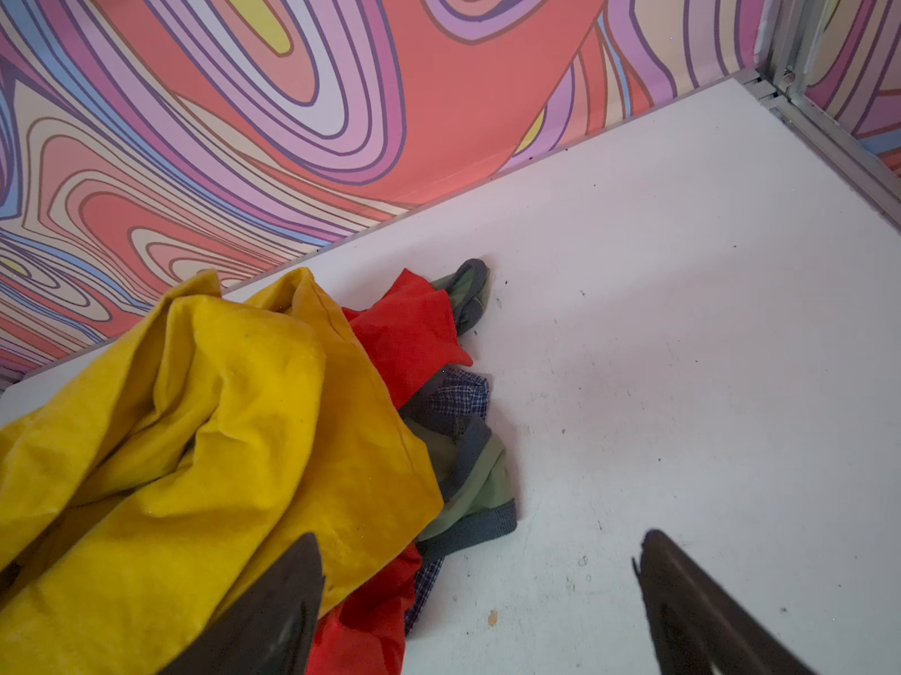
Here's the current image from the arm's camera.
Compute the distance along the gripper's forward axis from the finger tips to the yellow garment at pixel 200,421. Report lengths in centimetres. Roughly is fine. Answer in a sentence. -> In the pointing direction, the distance still to close between the jaws and the yellow garment at pixel 200,421 is 10 cm.
